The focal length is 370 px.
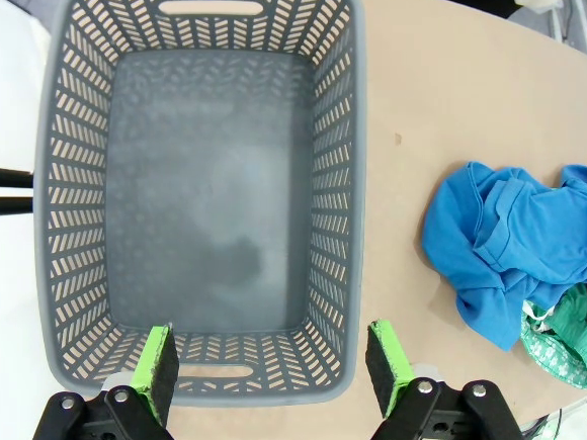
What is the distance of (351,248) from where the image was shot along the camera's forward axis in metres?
0.24

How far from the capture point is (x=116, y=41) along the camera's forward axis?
0.950ft

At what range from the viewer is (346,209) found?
0.25 metres

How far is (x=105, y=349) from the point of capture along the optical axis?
27.7 cm

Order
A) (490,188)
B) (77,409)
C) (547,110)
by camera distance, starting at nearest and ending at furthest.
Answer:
1. (77,409)
2. (490,188)
3. (547,110)

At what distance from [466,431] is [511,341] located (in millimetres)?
291

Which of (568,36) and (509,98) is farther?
(568,36)

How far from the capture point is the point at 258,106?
343mm

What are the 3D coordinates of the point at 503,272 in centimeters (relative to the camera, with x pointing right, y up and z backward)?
(21.4, -5.3, -33.0)

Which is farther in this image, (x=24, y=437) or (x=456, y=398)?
(x=24, y=437)

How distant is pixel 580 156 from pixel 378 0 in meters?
0.36

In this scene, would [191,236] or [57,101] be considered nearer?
[57,101]

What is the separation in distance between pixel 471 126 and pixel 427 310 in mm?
217

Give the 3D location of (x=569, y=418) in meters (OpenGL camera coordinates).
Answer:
(0.673, -0.477, -0.610)

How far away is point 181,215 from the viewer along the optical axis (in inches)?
13.30

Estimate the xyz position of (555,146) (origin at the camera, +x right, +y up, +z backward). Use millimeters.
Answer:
(358, 103, -406)

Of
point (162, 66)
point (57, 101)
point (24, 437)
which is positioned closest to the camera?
point (57, 101)

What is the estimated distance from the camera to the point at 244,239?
348mm

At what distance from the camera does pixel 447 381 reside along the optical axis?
399 mm

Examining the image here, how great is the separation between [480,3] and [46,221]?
2.225 ft

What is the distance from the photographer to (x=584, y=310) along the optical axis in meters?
0.34

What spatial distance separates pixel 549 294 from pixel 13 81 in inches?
53.54

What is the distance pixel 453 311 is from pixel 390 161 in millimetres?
190
